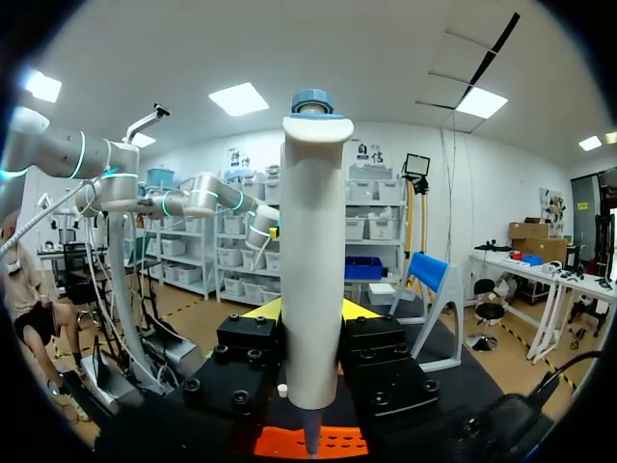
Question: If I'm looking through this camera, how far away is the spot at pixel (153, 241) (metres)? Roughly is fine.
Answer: About 2.90 m.

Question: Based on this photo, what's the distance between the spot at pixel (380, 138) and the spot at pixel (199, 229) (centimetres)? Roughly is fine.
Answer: About 287 cm.

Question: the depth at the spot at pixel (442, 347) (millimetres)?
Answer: About 419 mm.

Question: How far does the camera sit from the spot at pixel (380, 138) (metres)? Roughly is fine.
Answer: About 2.61 m.

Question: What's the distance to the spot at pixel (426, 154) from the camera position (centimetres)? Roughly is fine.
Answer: About 248 cm.

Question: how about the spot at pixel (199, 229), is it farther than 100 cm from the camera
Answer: Yes.

